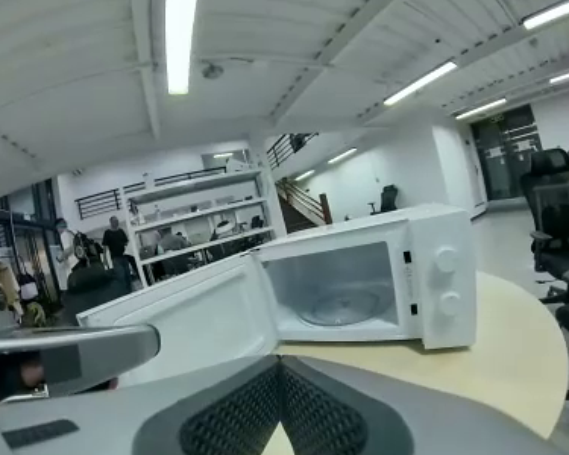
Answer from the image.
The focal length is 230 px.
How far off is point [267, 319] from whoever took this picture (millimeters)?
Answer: about 505 millimeters
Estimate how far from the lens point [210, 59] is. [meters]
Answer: about 1.928 meters
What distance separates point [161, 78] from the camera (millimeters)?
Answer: about 2083 millimeters
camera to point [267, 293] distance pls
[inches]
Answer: about 20.6 inches
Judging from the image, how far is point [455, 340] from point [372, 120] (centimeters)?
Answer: about 499.8 centimeters
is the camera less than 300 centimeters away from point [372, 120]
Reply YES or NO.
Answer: NO
